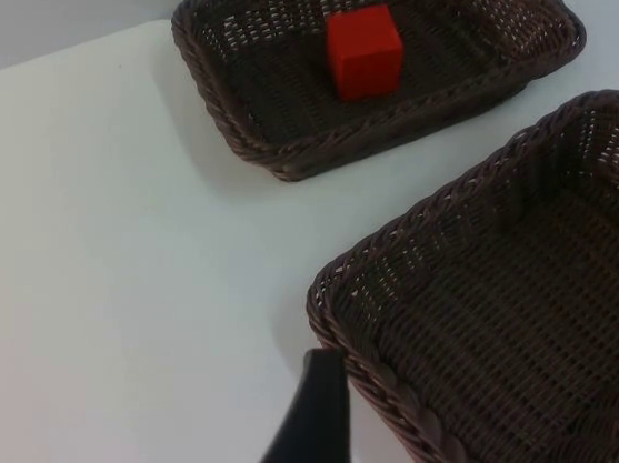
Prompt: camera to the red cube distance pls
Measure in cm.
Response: 52.6

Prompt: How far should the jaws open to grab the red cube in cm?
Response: 5.9

